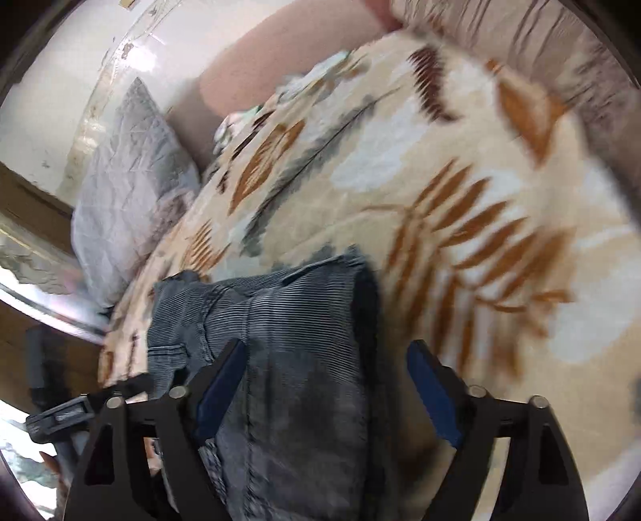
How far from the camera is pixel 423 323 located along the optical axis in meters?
0.13

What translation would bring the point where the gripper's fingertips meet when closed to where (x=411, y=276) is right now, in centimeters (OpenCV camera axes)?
(5.2, -3.5, 1.6)

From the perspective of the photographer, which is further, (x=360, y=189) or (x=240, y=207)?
(x=240, y=207)

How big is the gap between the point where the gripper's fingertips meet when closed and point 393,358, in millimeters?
40

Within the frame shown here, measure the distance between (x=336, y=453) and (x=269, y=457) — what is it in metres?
0.04

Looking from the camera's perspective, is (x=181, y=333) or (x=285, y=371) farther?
(x=181, y=333)

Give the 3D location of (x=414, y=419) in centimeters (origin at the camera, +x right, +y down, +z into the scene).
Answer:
(4.9, 7.9, 11.2)

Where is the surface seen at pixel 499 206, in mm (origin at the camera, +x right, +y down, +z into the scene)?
(109, -42, 121)

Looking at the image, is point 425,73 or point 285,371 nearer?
point 285,371

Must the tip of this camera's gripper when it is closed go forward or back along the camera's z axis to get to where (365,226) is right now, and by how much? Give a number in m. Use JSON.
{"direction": "forward", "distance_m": 0.052}

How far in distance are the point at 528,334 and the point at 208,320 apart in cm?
19.4

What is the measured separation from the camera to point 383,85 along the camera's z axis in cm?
24.1

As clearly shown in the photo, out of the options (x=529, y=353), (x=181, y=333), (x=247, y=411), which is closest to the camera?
(x=529, y=353)

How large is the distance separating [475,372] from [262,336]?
4.60 inches

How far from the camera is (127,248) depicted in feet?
1.49

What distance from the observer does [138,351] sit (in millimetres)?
378

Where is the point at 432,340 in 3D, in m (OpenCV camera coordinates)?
(0.060, 0.036, 0.123)

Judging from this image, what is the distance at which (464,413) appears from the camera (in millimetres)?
62

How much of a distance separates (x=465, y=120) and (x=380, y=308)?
175mm

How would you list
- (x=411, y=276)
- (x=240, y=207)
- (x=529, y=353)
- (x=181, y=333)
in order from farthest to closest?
(x=240, y=207) > (x=181, y=333) > (x=411, y=276) > (x=529, y=353)

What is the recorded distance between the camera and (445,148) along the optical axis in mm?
159

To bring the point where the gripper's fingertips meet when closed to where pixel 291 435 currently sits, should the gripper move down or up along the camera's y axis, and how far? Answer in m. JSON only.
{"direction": "down", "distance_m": 0.045}

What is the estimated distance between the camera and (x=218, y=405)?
0.07 metres

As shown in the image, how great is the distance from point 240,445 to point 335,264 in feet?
0.40

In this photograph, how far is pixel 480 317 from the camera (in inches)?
4.38

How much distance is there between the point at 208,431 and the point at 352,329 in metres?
0.08

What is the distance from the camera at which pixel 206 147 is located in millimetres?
513
